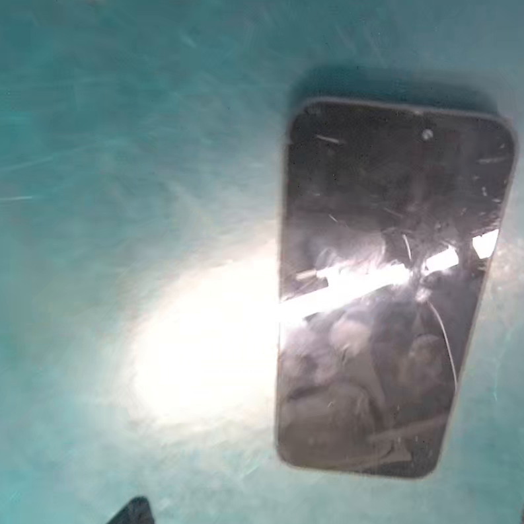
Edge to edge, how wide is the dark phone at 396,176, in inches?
2.9
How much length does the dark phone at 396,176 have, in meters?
0.142
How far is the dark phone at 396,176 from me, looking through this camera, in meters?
0.145
